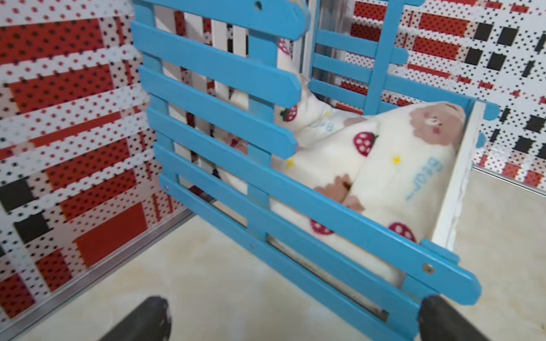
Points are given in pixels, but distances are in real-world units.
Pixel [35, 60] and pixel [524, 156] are 23.7 in apart.
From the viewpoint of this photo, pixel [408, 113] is 12.7 in away.
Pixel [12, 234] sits 9.7 in from the camera.
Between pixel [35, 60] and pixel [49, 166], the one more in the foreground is pixel [35, 60].
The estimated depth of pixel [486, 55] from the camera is 15.5 in.
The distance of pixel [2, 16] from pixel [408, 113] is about 14.2 in.
